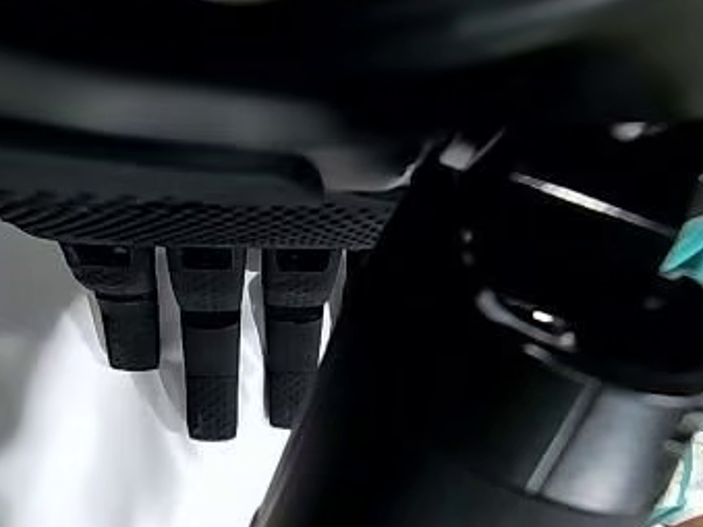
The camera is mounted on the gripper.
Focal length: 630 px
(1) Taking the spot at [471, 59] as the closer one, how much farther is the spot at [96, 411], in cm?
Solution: 13.6 cm
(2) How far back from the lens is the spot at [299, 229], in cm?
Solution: 8.8 cm
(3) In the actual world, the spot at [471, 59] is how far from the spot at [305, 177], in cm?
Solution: 1.8 cm
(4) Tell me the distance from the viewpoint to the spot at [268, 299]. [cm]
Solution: 15.1 cm
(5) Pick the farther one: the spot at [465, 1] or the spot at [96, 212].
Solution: the spot at [96, 212]
